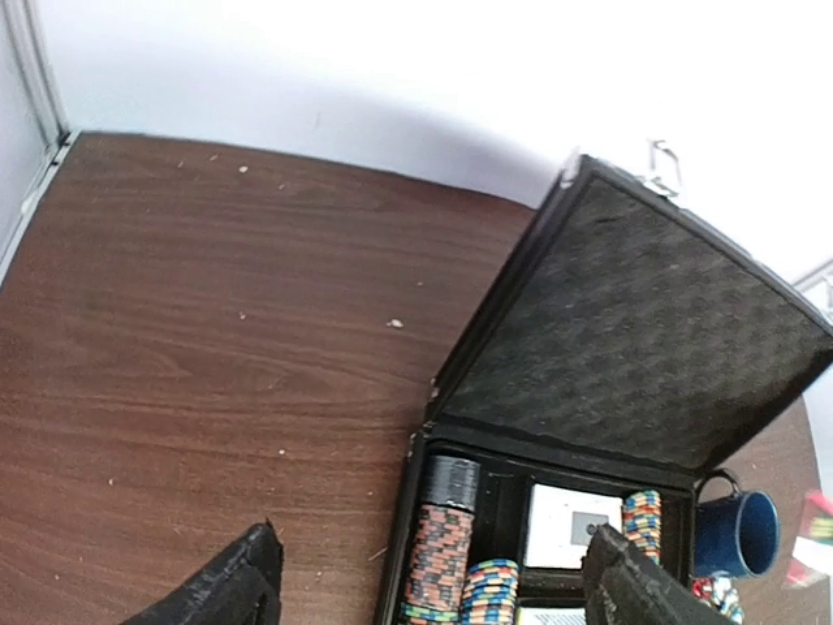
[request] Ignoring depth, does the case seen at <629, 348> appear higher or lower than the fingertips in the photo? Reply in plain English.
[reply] The case seen at <629, 348> is higher in the photo.
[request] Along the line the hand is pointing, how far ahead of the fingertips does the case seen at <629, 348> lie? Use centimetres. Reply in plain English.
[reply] The axial distance from the jaws to the case seen at <629, 348> is 17.3 cm.
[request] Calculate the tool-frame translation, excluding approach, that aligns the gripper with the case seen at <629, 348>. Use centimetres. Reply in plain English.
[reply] Aligning the claw with the case seen at <629, 348> in gripper coordinates takes 12.8 cm to the right and 3.6 cm down.
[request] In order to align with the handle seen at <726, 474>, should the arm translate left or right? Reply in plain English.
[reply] In this image, the handle seen at <726, 474> sits on the gripper's right.
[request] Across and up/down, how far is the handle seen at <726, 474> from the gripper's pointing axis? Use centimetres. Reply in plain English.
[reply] To center the handle seen at <726, 474> on the tool axis, the gripper moves 28.1 cm to the right and 18.1 cm down.
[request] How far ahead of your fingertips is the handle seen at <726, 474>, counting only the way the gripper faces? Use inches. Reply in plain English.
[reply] The fingertips would draw level with the handle seen at <726, 474> after a forward move of 7.3 in.
